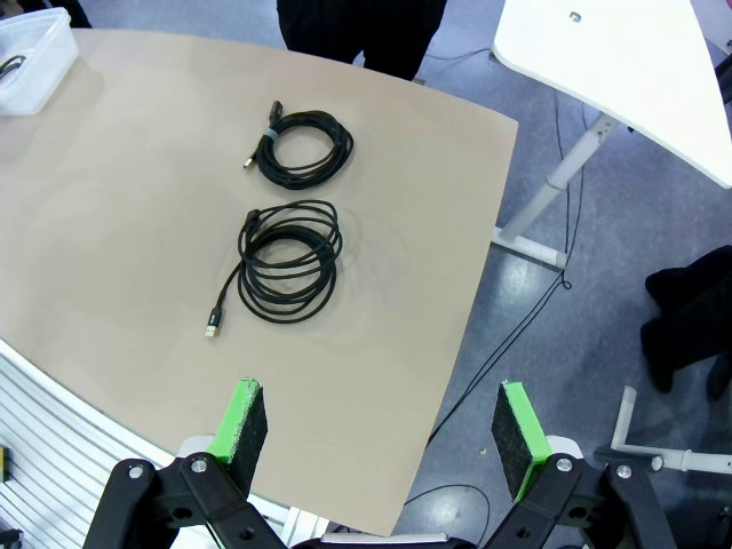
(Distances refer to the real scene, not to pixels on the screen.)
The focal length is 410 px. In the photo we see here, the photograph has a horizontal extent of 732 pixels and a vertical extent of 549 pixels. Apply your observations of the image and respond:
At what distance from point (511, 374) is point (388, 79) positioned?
1.120 metres

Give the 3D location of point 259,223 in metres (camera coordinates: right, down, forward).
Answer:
(-0.135, -0.077, 0.501)

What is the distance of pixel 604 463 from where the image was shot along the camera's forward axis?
1250 millimetres

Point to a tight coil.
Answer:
(301, 149)

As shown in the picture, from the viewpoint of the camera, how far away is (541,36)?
25.41 inches

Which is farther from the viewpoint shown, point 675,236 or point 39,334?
point 675,236

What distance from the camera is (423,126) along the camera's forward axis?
557 millimetres

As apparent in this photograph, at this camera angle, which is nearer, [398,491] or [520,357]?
[398,491]

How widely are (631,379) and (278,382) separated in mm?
1482

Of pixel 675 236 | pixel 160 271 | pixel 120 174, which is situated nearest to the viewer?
pixel 160 271

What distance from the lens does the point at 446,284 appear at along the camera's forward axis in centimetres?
49.7

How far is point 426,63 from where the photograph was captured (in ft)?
5.651

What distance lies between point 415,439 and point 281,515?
267mm

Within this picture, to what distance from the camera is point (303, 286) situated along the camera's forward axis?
0.491 metres

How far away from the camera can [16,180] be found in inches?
20.42

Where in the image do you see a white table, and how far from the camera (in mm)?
(618, 68), 641 mm

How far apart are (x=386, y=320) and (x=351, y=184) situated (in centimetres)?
18.3

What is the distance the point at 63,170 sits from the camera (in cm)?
52.4

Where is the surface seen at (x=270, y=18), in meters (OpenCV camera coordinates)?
(-0.499, -1.373, 1.782)
